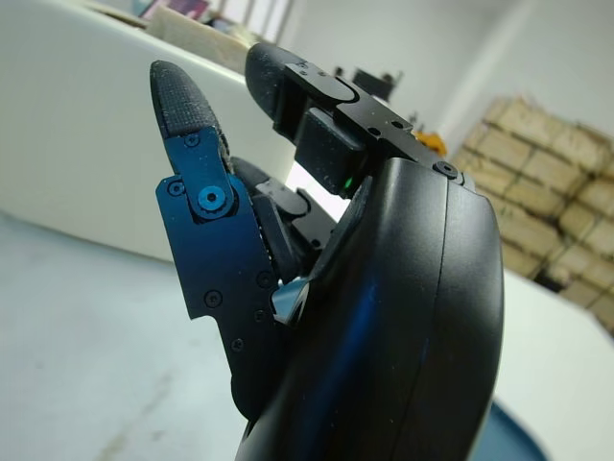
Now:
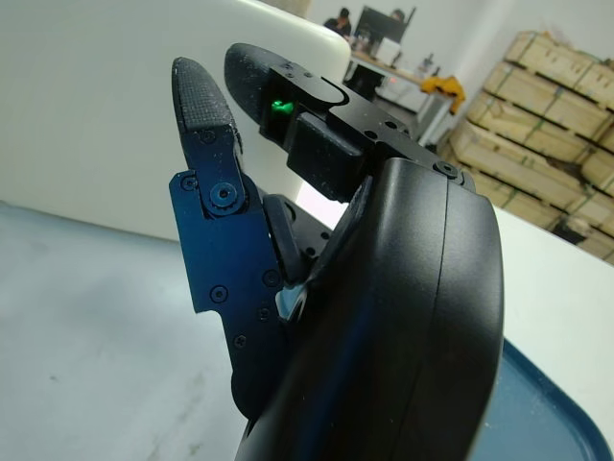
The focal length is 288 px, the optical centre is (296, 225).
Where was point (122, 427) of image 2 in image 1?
[94, 412]
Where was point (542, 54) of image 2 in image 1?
[517, 116]
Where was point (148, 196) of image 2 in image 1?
[140, 216]
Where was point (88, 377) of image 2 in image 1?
[69, 367]
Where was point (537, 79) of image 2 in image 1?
[513, 139]
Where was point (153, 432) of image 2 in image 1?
[121, 418]
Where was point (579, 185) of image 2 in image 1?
[558, 236]
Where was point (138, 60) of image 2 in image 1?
[146, 106]
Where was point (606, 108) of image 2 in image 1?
[579, 166]
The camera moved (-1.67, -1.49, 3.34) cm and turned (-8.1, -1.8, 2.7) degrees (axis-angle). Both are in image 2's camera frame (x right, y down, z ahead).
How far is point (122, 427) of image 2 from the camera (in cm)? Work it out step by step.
Match in image 1: (94, 412)
Lens distortion: small
Corrected for the turn = (94, 412) rotated by (8.1, 1.8, -2.7) degrees = (129, 364)
Shift in y = 364 − 427 = -63 px
Pixels from centre = 364 − 225 = 139 px
Depth = (focal length × move down − pixels from centre × move ahead) / shift = (288 × (-1.49) − 139 × 3.34) / (-63) = (-429.12 − 464.26) / (-63) = -893.38 / (-63) = 14.2 cm
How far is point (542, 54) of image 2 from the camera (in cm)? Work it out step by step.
Match in image 1: (517, 116)
Lens distortion: too large to triangulate
Depth ≈ 238.4 cm
